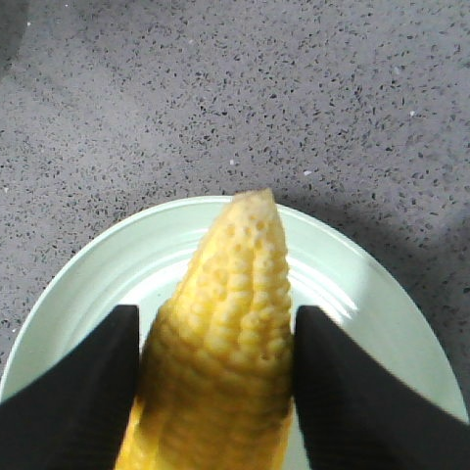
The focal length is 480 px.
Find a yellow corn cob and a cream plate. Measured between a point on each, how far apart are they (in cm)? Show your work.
Yellow corn cob: pixel (211, 408), depth ≈ 10.9 cm
Cream plate: pixel (135, 263), depth ≈ 22.4 cm
Difference across the image ≈ 4.3 cm
Depth difference = 22.4 − 10.9 = 11.5 cm
Distance = √(difference across the image² + depth difference²) = √(4.3² + 11.5²) = 12.3 cm
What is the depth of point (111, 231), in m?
0.222
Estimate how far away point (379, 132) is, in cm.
22.2
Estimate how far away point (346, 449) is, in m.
0.095
